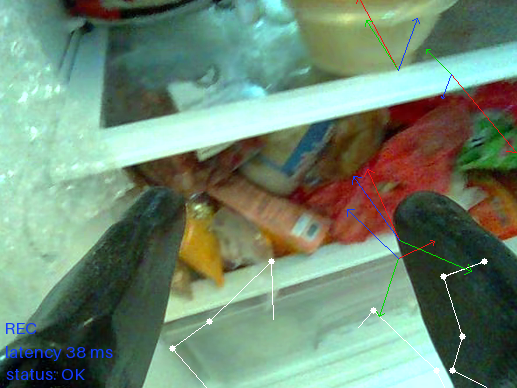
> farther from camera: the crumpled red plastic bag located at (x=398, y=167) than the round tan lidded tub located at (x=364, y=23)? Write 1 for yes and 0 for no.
1
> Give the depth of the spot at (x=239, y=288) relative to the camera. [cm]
39.8 cm
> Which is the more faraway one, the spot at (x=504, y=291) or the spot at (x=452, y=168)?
the spot at (x=452, y=168)
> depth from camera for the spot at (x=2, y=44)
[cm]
15.4 cm
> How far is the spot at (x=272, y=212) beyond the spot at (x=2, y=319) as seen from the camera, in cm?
23.9 cm
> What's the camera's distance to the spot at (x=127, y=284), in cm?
6.4 cm
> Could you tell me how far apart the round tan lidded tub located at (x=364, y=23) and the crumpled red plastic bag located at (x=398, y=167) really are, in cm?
19.2 cm
